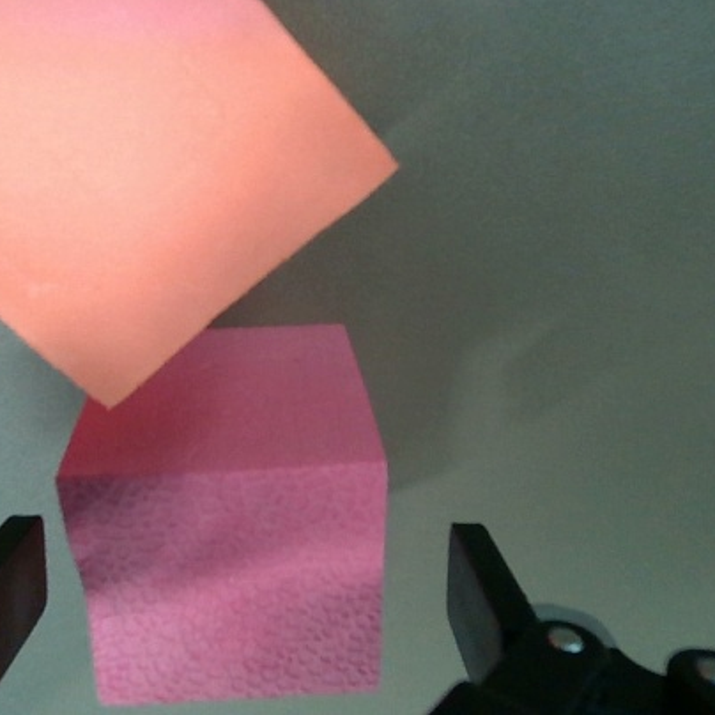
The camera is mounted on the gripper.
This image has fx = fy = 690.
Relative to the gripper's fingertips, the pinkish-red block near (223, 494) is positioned 0 cm to the left, 3 cm up and 4 cm back.
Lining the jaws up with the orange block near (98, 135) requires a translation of 2 cm to the left and 9 cm up.
